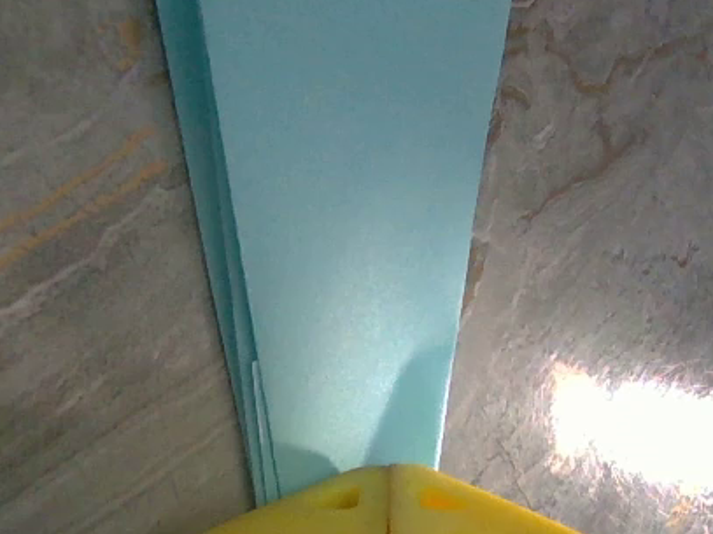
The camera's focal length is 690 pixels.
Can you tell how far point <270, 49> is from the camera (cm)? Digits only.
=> 7.6
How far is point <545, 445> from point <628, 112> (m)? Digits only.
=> 0.068
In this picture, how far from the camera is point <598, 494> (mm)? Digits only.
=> 149
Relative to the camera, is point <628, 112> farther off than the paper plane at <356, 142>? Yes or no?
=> Yes
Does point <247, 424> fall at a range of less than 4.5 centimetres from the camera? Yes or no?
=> No
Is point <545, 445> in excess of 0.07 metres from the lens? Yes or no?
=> Yes
